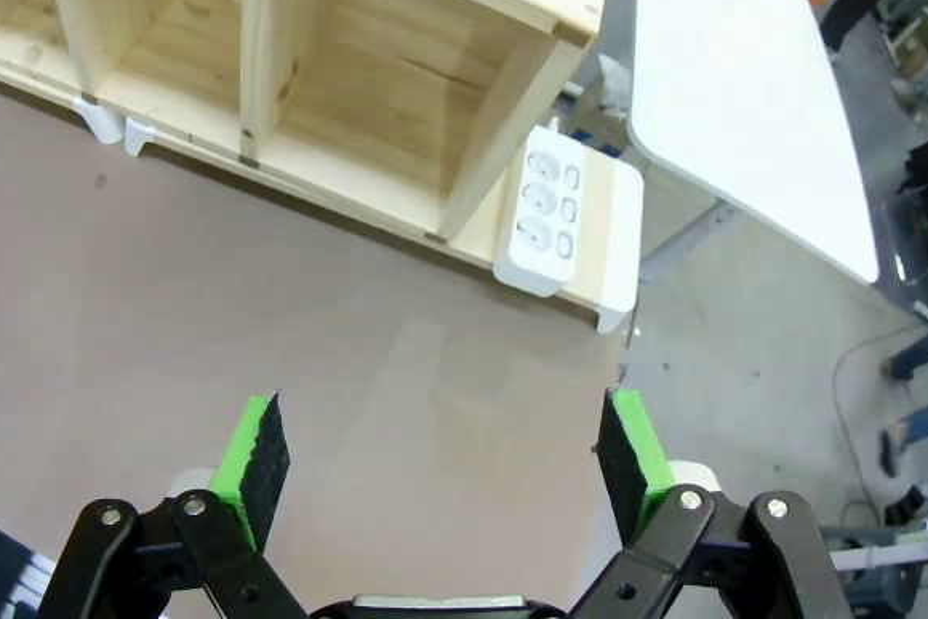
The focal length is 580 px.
(1) Exceeds 10 cm in width: the white power strip at column 540, row 242?
Solution: No
(2) Estimate how far from the lens the white power strip at column 540, row 242 is. Roughly is fine. Reply in plain English.
Solution: Seen from the camera, the white power strip at column 540, row 242 lies at a depth of 53 cm.
